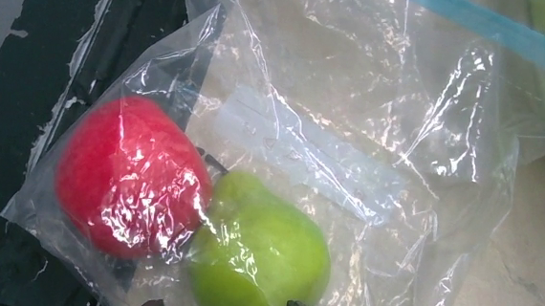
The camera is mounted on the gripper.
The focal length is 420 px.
Which direction on screen, down or up, brings the green pear to the red apple? Answer: up
Seen from the wrist camera, is moving the red apple toward the green pear a move to the right or to the left? Answer: right
Is a gripper opening of 10 cm too small to fit around the red apple? Answer: nope
